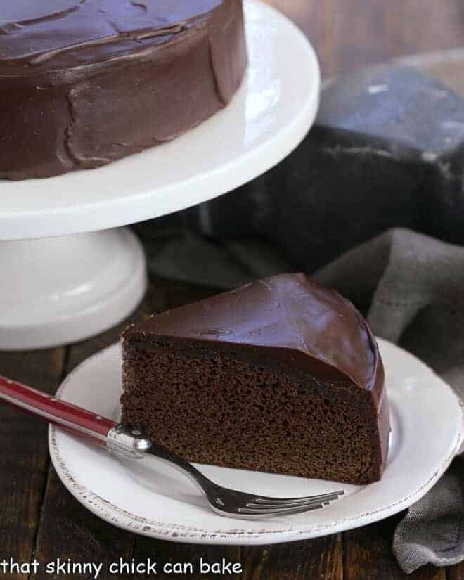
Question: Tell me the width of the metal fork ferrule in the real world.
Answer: 1.2 centimetres

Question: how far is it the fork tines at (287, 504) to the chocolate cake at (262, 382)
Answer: 5.3 centimetres

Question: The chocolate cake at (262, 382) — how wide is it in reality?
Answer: 7.9 centimetres

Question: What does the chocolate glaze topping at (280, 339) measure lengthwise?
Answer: 10.4 centimetres

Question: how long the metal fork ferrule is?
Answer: 1.8 centimetres

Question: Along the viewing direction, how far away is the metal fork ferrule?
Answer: 62.0 centimetres

